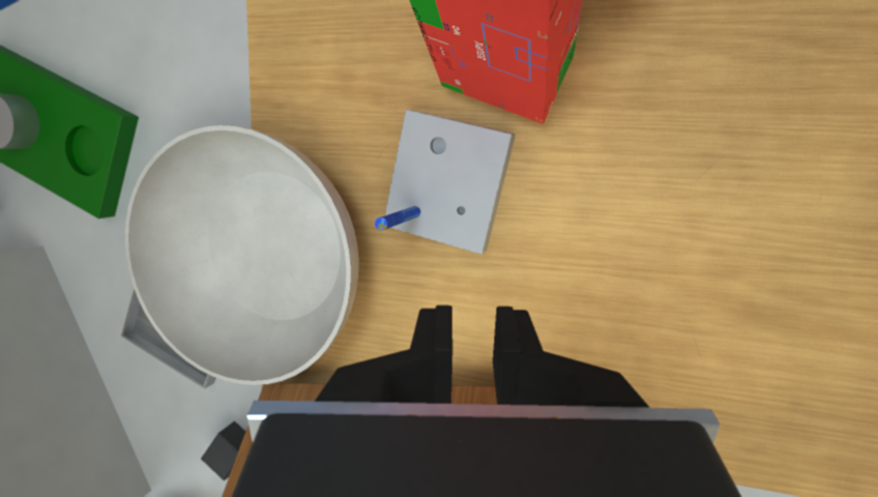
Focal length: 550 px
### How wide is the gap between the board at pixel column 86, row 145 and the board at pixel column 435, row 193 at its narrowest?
20.0 centimeters.

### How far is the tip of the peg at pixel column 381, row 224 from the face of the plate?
5.2 centimeters.

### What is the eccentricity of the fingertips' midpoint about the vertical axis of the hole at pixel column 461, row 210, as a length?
4.6 centimeters.

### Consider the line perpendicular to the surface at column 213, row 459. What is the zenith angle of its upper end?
0°.

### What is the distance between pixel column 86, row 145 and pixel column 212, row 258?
12.5 centimeters.

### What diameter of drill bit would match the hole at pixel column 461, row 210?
0.5 centimeters.

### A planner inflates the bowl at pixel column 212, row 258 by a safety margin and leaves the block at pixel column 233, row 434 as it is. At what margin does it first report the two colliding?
6.6 centimeters.

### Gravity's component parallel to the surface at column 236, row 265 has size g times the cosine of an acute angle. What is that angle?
90°.

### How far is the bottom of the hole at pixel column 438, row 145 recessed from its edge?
0.5 centimeters.

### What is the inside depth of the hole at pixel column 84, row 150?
0.6 centimeters.

